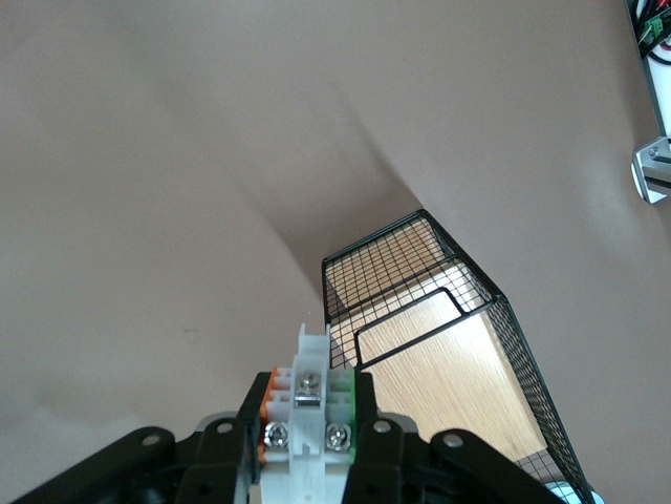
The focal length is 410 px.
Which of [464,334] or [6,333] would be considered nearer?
[464,334]

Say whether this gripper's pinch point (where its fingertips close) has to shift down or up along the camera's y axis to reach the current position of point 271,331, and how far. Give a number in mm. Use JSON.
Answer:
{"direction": "down", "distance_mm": 48}

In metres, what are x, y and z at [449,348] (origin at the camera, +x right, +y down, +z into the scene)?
(0.118, 0.097, 0.432)

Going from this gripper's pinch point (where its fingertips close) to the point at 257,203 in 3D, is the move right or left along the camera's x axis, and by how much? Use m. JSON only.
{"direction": "left", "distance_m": 0.096}

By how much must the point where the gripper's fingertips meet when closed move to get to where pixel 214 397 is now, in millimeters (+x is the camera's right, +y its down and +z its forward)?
(-186, 160, 475)

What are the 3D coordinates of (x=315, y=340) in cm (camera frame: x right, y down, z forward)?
(-0.8, 3.0, 14.3)

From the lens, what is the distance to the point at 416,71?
0.479 m

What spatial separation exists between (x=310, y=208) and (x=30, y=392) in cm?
52.1

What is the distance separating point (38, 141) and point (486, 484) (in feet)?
1.942

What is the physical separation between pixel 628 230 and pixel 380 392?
1.401 feet

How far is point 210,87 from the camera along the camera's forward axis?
0.474m

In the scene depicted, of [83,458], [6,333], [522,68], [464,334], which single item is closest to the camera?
[464,334]

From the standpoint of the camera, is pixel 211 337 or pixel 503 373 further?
pixel 211 337

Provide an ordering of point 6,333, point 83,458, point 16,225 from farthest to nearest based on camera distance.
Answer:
point 83,458 > point 6,333 > point 16,225

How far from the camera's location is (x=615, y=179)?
54.1cm

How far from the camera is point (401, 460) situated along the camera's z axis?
99mm

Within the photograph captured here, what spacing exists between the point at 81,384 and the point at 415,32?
2.237 feet

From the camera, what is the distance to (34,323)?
57.6cm

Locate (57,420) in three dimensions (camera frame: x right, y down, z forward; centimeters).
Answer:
(-44.8, 26.1, 64.1)

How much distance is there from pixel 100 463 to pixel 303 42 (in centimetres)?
46.8

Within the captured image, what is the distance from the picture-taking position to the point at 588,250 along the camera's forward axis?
0.578 m

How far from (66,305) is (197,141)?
0.306 m

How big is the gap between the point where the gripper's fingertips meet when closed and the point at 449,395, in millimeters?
335

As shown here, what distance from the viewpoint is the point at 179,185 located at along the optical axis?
515mm

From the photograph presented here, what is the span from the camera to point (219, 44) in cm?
45.8

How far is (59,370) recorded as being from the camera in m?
0.606
